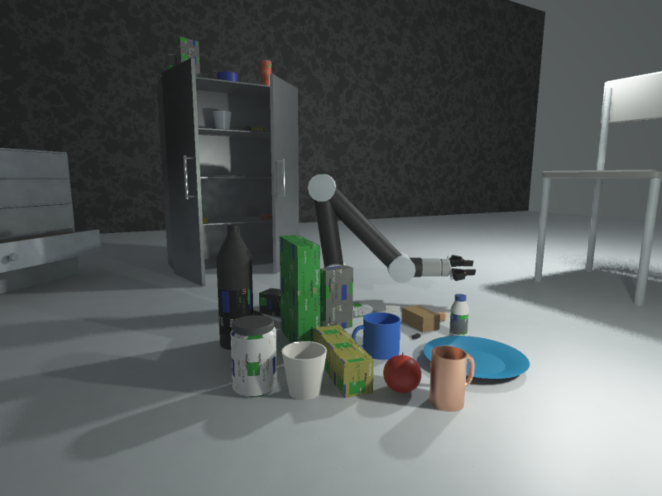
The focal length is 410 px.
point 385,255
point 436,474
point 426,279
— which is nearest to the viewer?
point 436,474

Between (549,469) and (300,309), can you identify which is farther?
(300,309)

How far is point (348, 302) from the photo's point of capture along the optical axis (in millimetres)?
1176

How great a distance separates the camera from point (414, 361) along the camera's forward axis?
2.713 ft

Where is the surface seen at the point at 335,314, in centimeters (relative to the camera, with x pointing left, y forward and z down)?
(-1.3, 115.8, 18.8)

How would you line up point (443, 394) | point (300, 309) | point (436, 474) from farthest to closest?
point (300, 309) > point (443, 394) > point (436, 474)

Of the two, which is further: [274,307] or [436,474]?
[274,307]

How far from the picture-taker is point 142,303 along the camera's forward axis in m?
1.408

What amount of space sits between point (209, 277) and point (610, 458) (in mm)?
1509

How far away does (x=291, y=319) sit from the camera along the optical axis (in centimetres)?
104.7

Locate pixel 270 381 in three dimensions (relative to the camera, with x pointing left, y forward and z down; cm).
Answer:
(12.1, 81.9, 26.6)

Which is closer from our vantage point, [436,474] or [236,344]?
[436,474]

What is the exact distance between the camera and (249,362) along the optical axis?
79.3cm

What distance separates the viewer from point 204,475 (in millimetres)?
598

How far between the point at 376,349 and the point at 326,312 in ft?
0.688

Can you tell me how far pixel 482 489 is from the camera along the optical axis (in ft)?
1.882

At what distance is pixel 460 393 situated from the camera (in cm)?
76.3

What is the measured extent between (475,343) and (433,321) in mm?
145

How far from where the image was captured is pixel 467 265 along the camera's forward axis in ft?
4.690

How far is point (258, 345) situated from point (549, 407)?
1.858 feet

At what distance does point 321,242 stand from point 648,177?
3.601ft

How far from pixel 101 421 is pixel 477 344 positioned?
2.777 ft

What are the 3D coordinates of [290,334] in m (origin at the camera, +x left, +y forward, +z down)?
(0.107, 1.073, 0.226)
